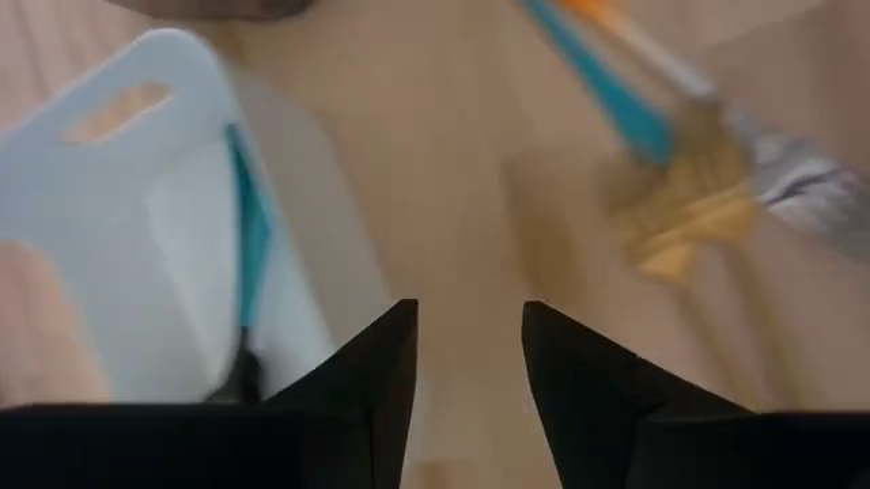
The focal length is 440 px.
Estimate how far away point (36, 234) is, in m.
0.197
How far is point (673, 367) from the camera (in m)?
0.191
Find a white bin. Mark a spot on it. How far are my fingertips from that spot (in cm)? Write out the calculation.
Where the fingertips would meet: at (478, 325), depth ~ 11.0 cm
White bin: at (118, 203), depth ~ 23.7 cm
Forward = object depth - fingertip depth = 23.7 - 11.0 = 12.7 cm
Right of the fingertips ~ -18.3 cm
Down from the fingertips ~ -4.4 cm
Distance = sqrt(forward**2 + right**2 + down**2) = sqrt(12.7**2 + (-18.3)**2 + (-4.4)**2) = 22.7 cm
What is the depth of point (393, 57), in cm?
20.8
